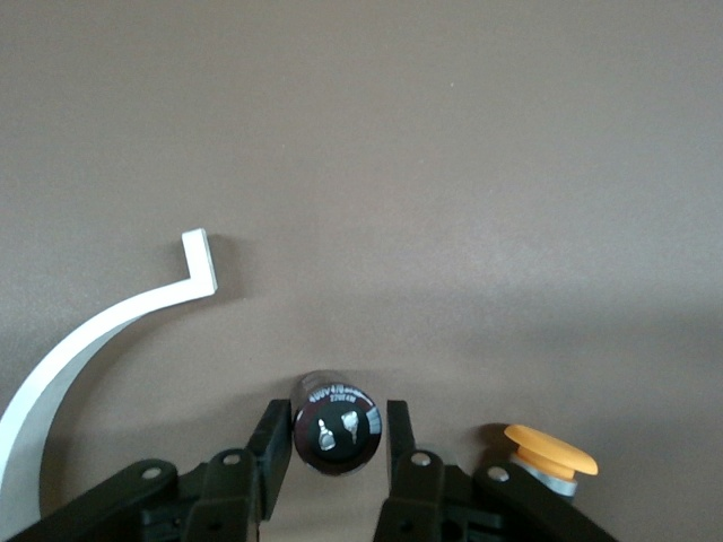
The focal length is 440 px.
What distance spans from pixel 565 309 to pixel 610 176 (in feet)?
0.249

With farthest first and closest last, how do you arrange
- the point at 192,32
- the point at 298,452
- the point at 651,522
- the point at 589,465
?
the point at 651,522 > the point at 192,32 > the point at 589,465 > the point at 298,452

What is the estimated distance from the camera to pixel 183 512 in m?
0.105

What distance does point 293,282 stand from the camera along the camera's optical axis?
0.190 m

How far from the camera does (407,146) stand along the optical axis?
8.13 inches

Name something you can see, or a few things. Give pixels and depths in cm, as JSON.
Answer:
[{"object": "dark capacitor", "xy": [338, 429], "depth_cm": 14.0}]

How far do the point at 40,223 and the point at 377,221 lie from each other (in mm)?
138

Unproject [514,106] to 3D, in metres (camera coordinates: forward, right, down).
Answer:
(0.220, 0.075, -0.085)

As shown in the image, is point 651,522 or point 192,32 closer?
point 192,32

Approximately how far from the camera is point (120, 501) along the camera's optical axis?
0.322 ft

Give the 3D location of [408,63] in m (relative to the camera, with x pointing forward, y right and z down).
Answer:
(0.211, 0.021, -0.103)

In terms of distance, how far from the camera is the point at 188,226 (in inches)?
7.22

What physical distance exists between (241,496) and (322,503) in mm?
101

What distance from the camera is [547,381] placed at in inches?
8.25

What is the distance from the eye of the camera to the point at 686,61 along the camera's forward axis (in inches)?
9.61

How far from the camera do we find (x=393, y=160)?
0.204 meters

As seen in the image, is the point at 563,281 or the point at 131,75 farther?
the point at 563,281

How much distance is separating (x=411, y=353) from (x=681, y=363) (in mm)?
147
